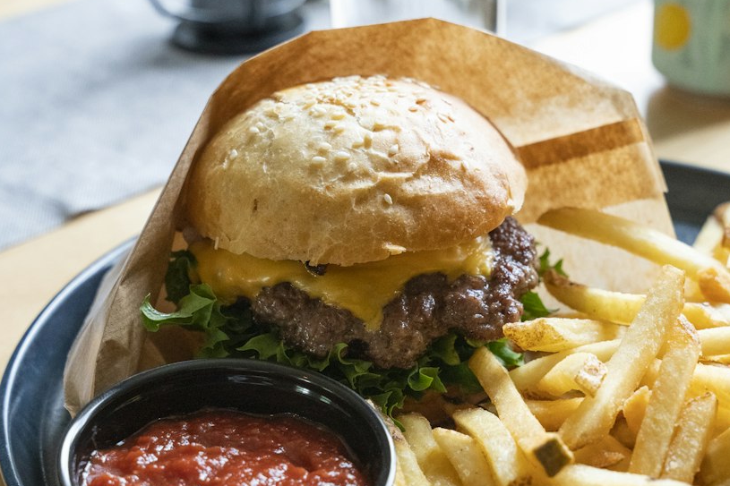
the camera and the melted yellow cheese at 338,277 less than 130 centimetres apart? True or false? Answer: True.
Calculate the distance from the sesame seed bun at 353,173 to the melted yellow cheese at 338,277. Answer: Around 3.2 centimetres.
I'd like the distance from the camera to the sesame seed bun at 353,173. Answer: Around 53.9 centimetres.
